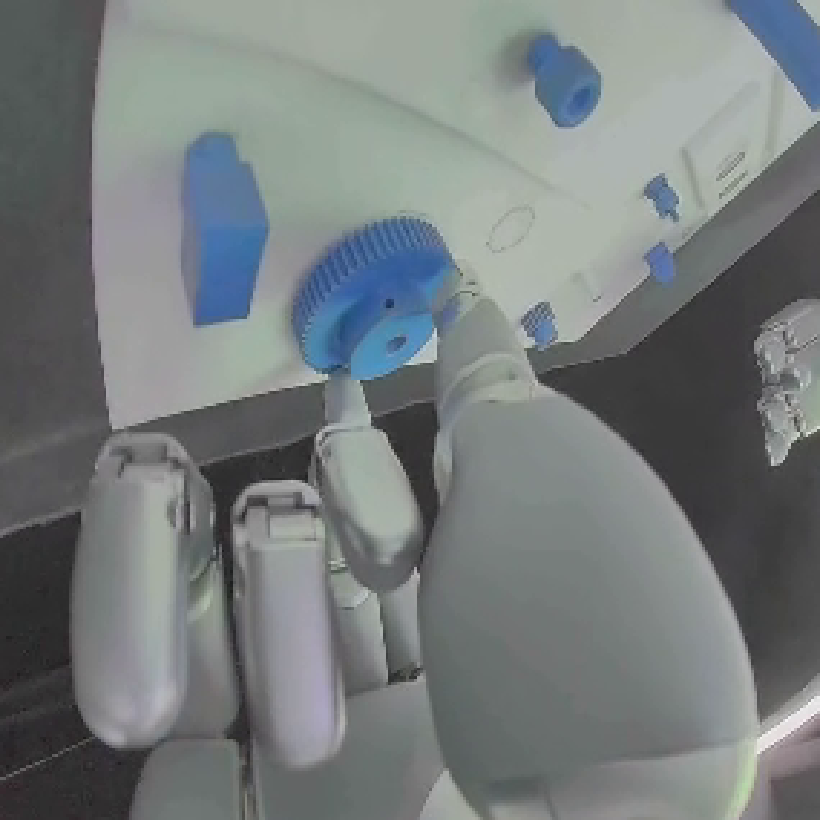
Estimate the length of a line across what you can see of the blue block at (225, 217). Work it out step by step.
Physical size ≈ 3.0 cm
Opposite edges: (225, 133), (225, 320)
Size in the image = 320 - 133 = 187 px
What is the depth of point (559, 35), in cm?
6.6
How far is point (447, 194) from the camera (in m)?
0.114
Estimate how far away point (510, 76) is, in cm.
7.1
